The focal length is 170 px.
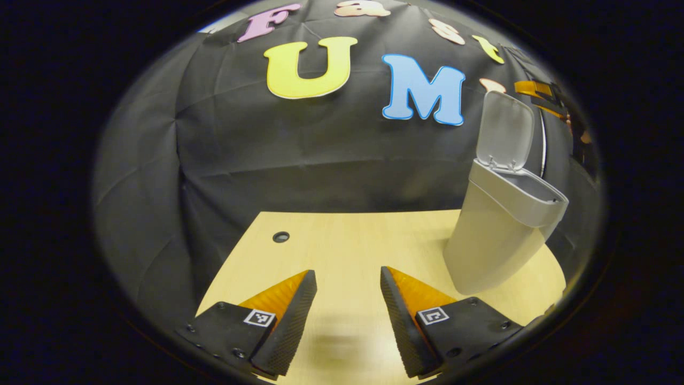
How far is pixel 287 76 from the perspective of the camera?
0.41m

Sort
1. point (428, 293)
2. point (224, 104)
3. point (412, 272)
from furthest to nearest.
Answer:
point (224, 104)
point (412, 272)
point (428, 293)

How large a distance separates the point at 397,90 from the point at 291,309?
25.22 inches

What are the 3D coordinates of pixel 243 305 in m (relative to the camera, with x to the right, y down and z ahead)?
(-0.066, 0.082, 0.078)

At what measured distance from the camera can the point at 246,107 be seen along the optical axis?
0.46 metres

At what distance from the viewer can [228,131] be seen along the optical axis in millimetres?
504

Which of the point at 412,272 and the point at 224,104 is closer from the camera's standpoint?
the point at 412,272

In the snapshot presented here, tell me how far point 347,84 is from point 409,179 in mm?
445

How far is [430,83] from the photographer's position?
15.88 inches

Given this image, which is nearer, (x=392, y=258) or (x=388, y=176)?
(x=392, y=258)

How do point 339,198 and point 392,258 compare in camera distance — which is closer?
point 392,258

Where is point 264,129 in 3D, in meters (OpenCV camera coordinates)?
(-0.277, -0.274, 0.514)

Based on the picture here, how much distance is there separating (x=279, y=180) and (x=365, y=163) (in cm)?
32.7

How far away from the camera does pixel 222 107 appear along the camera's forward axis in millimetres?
446

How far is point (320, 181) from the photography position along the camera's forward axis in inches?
24.23

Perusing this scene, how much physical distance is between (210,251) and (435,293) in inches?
42.99

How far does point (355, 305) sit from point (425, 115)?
653 millimetres

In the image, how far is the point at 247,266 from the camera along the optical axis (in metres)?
0.37

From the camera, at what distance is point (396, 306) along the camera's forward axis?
0.288 feet

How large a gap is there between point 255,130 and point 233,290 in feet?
1.89

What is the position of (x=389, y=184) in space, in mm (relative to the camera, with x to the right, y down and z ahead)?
(175, -56, 618)

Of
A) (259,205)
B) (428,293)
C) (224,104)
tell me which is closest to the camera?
(428,293)

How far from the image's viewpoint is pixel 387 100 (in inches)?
18.50
